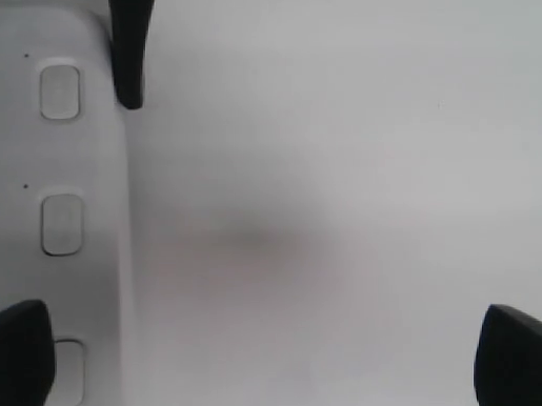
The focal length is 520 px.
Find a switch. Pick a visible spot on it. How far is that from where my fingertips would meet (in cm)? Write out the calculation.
Where the fingertips would meet: pixel (265, 365), depth ≈ 12.0 cm
Switch: pixel (64, 208), depth ≈ 15.4 cm
Forward = object depth − fingertip depth = 15.4 − 12.0 = 3.4 cm
Right of the fingertips ≈ -5.9 cm
Down from the fingertips ≈ -3.7 cm
Distance = √(forward² + right² + down²) = √(3.4² + (-5.9)² + (-3.7)²) = 7.7 cm
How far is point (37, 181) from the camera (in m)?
0.155
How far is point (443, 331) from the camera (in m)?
0.184
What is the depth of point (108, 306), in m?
0.151
